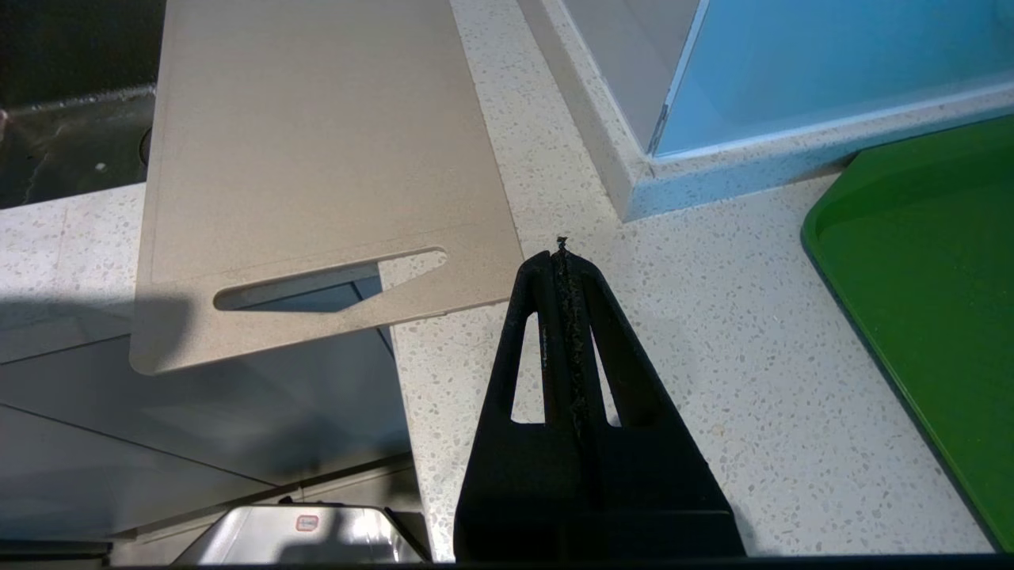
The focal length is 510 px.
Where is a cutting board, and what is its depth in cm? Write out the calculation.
Pixel: (322, 169)
Opposite edges: (147, 186), (501, 186)
Size in pixels = 501 - 147 = 354 px
Physical size ~ 26.4 cm
Distance from the camera = focal length * physical size / size in pixels = 510 * 26.4 / 354 = 38.0 cm
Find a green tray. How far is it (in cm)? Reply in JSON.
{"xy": [909, 222], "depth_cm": 34.6}
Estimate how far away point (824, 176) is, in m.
0.367
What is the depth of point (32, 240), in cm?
36.5
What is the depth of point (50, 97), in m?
0.752
